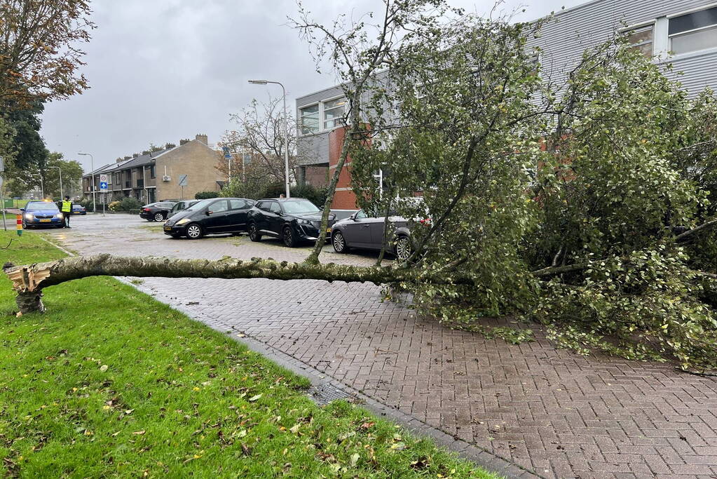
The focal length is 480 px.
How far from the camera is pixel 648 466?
2945 millimetres

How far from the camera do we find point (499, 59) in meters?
5.96

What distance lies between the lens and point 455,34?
6.42m

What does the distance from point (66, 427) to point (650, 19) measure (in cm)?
1762

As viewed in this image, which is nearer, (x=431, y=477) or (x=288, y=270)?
(x=431, y=477)

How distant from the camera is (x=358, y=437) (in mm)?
3234

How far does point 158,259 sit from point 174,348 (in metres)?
1.60

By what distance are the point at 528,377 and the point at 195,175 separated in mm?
65165

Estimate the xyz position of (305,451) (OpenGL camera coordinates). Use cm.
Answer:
(-33, -133, -303)

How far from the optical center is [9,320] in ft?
19.1

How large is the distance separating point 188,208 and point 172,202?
2143 centimetres

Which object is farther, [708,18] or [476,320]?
[708,18]

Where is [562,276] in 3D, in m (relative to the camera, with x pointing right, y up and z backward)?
(2.58, -0.47, -6.12)

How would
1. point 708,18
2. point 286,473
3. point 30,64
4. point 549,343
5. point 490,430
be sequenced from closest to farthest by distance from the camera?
point 286,473 → point 490,430 → point 549,343 → point 30,64 → point 708,18

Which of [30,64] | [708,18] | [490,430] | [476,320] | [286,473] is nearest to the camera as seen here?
[286,473]

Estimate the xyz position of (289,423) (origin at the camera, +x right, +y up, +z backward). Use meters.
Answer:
(-0.48, -1.29, -3.40)

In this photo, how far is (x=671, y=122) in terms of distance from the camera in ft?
21.0

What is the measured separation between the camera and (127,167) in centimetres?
7075

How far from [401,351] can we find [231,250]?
10.4 meters

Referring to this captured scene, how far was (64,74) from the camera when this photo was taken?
10914mm

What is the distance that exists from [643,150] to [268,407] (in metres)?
4.69

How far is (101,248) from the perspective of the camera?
1554 cm

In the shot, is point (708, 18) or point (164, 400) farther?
point (708, 18)
